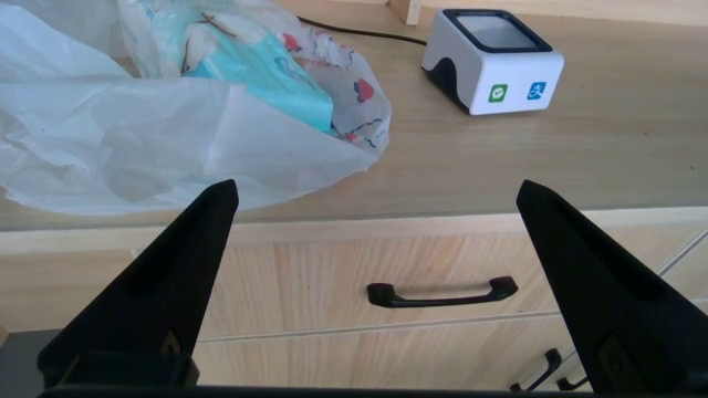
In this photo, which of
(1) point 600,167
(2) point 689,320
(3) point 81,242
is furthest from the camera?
(1) point 600,167

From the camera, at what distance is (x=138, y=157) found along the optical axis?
0.531 ft

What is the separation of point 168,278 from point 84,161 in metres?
0.111

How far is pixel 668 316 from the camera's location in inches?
2.97

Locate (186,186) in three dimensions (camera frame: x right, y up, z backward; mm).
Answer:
(-81, 9, -172)

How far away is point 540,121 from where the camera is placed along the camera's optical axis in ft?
1.222

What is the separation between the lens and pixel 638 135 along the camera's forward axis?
1.231 ft

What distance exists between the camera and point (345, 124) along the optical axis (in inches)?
11.31

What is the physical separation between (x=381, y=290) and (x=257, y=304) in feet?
0.330

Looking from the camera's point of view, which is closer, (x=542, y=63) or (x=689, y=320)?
(x=689, y=320)

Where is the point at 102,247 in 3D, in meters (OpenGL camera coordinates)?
(-0.153, -0.025, -0.218)

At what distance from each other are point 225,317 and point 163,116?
19.9 centimetres

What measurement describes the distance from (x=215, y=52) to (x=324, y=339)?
0.263 m

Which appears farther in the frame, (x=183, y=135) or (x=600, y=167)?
(x=600, y=167)

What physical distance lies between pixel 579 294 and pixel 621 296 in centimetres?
1.5

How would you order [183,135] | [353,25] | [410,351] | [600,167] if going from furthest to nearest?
[353,25]
[410,351]
[600,167]
[183,135]

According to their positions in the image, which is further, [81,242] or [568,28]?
[568,28]

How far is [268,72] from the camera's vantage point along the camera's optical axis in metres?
0.231

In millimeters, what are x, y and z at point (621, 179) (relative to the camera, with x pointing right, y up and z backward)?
(228, 22, -316)

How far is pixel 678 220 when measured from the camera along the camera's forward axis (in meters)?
0.295

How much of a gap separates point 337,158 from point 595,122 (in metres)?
0.326

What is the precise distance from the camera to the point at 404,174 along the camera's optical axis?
28.8 centimetres

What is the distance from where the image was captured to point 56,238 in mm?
208
